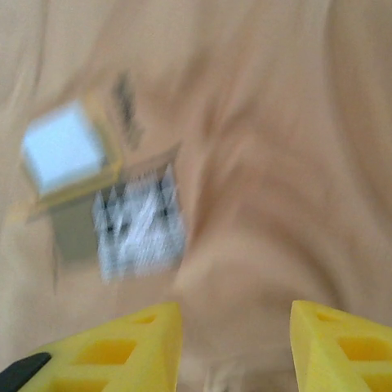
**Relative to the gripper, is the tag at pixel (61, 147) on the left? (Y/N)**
Y

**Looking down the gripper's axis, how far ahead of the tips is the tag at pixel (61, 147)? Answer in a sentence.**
The fingertips would draw even with the tag at pixel (61, 147) after a forward move of 0.162m.

